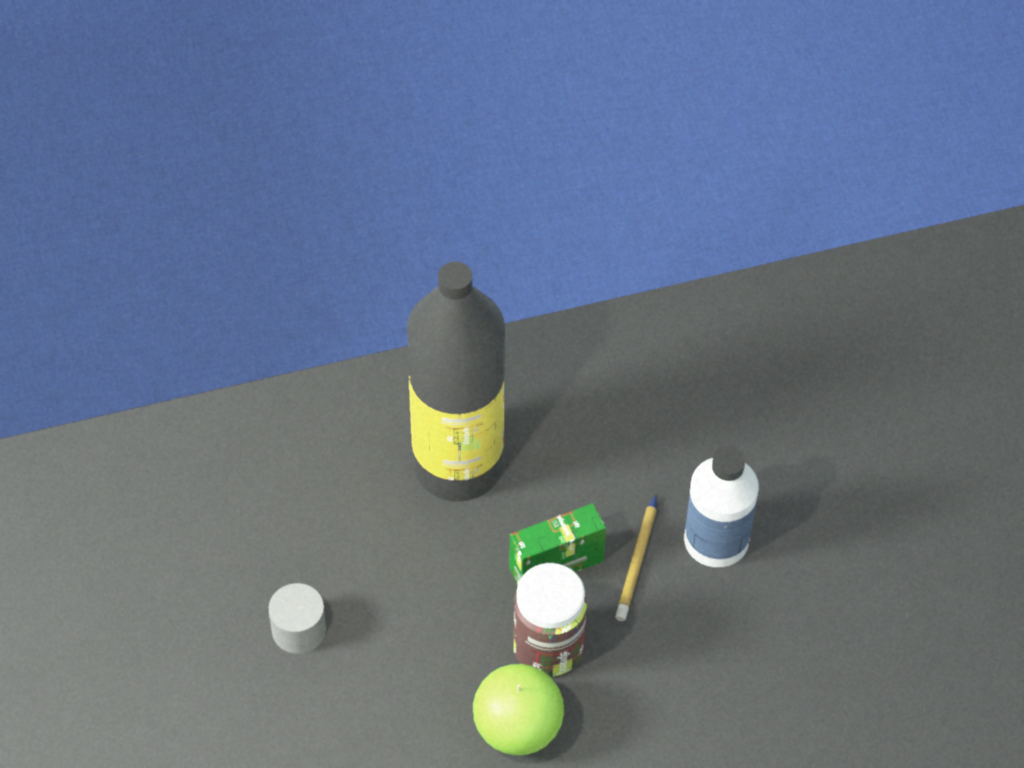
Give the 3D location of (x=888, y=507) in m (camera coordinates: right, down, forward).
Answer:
(0.364, 0.119, 2.404)

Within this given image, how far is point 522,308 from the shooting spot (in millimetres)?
3414

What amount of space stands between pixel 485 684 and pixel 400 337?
1.213 meters

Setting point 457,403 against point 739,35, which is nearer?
point 457,403

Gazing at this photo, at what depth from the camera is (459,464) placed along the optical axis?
7.696 feet

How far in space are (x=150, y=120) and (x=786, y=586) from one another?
1.573 metres

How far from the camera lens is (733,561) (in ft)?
7.754

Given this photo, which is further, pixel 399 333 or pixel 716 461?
pixel 399 333

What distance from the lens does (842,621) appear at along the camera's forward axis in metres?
2.334

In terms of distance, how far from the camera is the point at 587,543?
7.620 feet

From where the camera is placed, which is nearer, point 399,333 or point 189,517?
point 189,517

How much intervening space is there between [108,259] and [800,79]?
104.0cm

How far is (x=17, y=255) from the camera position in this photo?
3456 mm

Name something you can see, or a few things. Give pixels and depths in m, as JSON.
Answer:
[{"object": "bottle", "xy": [456, 387], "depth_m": 2.236}]

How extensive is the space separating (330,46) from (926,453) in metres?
1.518

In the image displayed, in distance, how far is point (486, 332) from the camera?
220.7 centimetres

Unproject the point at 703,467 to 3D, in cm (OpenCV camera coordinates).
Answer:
(17.7, 7.7, 229.5)

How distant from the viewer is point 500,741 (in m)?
2.212
